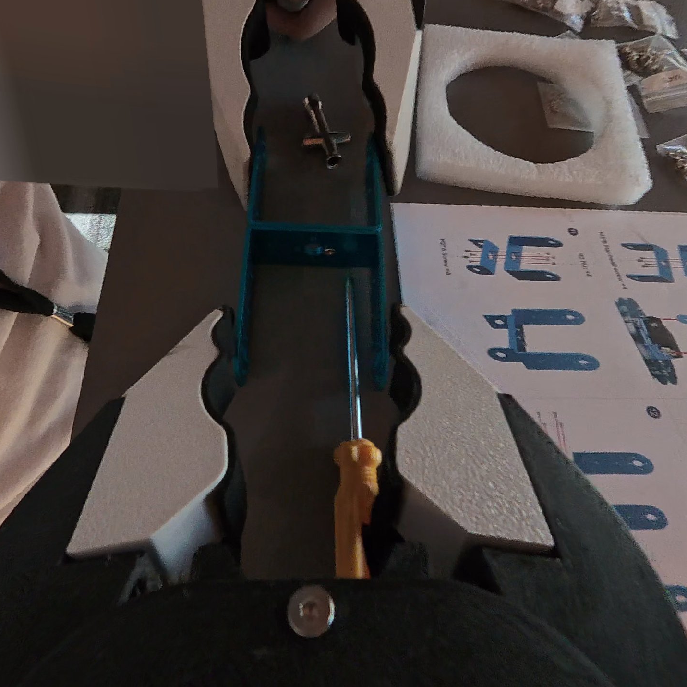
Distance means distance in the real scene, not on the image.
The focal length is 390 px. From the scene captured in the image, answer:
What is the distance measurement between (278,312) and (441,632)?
13.7 centimetres

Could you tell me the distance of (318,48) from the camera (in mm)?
244

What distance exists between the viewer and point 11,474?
16.4 cm

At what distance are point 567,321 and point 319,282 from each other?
0.12 m

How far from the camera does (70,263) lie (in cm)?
21.6

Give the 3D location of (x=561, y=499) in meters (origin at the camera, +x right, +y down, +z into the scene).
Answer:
(0.038, 0.027, 0.071)

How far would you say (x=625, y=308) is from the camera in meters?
0.19

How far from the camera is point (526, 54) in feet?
0.80

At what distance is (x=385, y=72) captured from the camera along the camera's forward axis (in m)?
0.16

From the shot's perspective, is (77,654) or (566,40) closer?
(77,654)

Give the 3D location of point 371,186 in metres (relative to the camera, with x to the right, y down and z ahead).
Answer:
(0.012, -0.072, 0.180)

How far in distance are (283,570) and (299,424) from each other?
0.05 m

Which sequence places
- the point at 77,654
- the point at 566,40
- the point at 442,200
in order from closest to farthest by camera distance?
the point at 77,654, the point at 442,200, the point at 566,40

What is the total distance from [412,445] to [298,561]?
8.3cm

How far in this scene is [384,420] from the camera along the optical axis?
0.16 m

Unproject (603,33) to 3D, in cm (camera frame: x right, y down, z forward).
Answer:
(17.9, -21.4, 28.1)

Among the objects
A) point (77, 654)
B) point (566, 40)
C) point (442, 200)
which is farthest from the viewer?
point (566, 40)

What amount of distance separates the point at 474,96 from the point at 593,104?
66 mm

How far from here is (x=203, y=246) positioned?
7.03 inches

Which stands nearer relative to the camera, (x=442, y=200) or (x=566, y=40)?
(x=442, y=200)

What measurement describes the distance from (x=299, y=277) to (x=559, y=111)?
19.7cm

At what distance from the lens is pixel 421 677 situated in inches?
1.78
